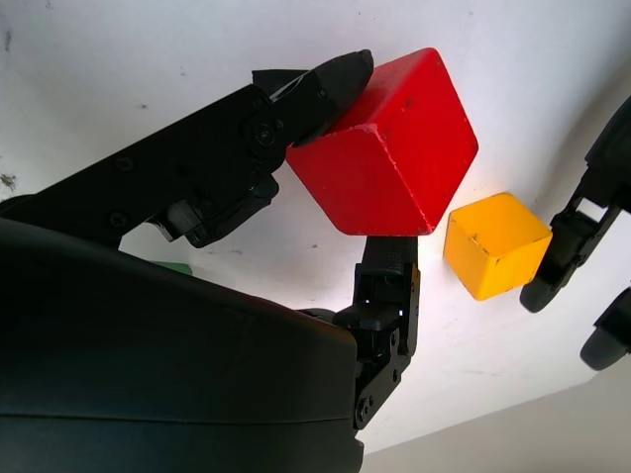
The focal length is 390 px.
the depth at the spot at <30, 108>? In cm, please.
14.7

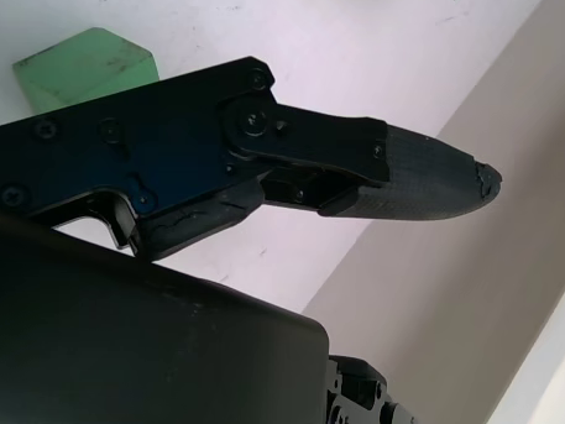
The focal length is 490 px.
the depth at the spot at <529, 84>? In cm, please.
88.6

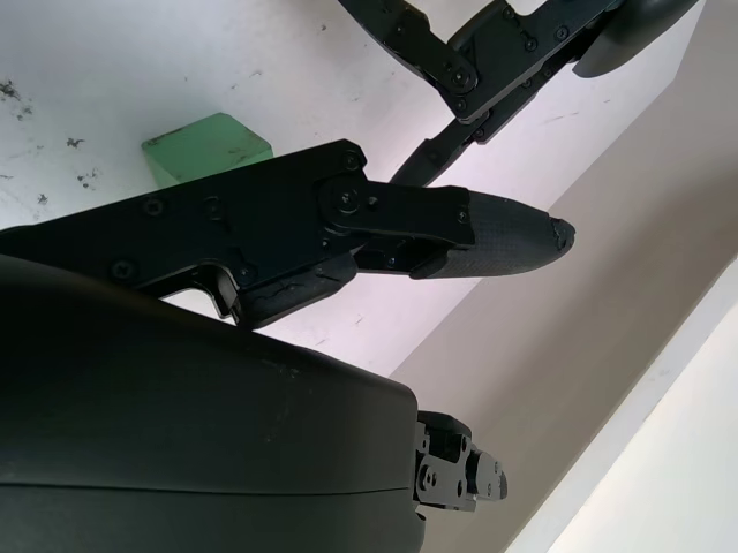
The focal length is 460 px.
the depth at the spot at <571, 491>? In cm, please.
65.8

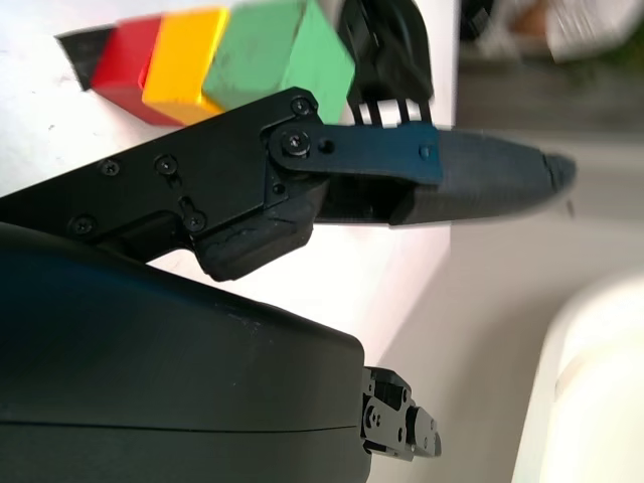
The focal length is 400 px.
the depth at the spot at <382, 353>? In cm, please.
81.6

